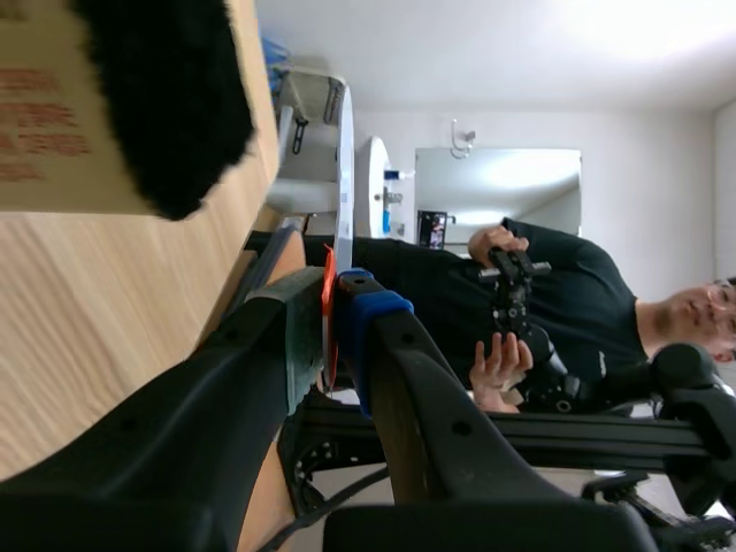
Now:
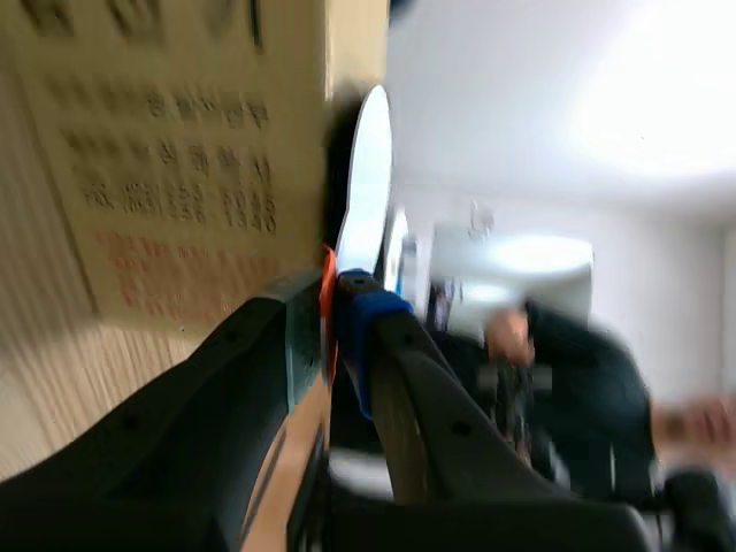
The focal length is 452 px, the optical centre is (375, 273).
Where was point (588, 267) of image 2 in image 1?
[576, 175]
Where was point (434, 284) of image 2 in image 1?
[424, 213]
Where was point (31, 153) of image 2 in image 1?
out of view
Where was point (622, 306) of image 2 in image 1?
[614, 208]
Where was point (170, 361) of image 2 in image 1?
[56, 273]
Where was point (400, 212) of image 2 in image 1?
[378, 144]
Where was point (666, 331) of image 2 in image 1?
[660, 228]
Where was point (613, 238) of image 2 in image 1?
[600, 139]
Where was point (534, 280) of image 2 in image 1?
[522, 194]
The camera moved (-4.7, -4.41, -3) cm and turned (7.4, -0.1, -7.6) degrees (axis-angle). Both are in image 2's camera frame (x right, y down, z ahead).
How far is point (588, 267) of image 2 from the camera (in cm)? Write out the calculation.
In image 1: (576, 175)
Lens distortion: small
With the camera's turn undone = (576, 175) rotated by (-7.4, 0.1, 7.6) degrees = (581, 261)
Disparity in x = 581 - 588 = -7 px, too small to triangulate
Estimated depth ≈ 246.0 cm
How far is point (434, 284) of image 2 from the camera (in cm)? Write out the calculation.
In image 1: (424, 213)
Lens distortion: small
With the camera's turn undone = (424, 213) rotated by (-7.4, 0.1, 7.6) degrees = (428, 279)
Disparity in x = 428 - 434 = -6 px, too small to triangulate
Estimated depth ≈ 292.7 cm
